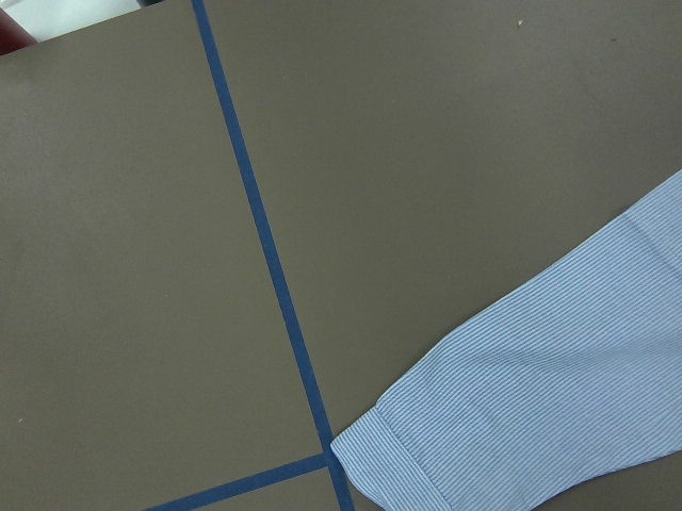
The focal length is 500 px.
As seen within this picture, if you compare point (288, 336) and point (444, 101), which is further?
point (444, 101)

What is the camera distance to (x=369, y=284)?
14.83 inches

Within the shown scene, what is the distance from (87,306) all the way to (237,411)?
0.469ft

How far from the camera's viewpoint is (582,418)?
35.0 centimetres

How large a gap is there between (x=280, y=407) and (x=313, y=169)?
18.4cm

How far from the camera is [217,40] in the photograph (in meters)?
0.42

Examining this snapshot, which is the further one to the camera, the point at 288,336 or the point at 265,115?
the point at 265,115

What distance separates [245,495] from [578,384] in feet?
0.82

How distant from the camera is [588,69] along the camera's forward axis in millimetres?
398

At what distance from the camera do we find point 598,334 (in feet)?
1.18

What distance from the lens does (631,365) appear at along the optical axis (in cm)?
35.6

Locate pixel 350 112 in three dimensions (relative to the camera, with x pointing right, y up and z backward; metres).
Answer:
(0.007, 0.119, -0.402)

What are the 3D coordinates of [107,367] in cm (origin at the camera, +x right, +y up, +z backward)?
(-17.7, -8.3, -37.5)

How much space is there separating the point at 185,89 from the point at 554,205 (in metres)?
0.31

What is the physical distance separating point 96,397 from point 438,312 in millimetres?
264

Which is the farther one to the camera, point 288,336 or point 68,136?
point 68,136

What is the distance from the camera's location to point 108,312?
1.255 ft

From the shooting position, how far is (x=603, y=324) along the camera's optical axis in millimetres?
362

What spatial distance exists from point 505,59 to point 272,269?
0.835 feet

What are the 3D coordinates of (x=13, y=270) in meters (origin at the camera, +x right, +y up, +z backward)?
(-0.260, -0.010, -0.392)

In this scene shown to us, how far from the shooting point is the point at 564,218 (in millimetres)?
378
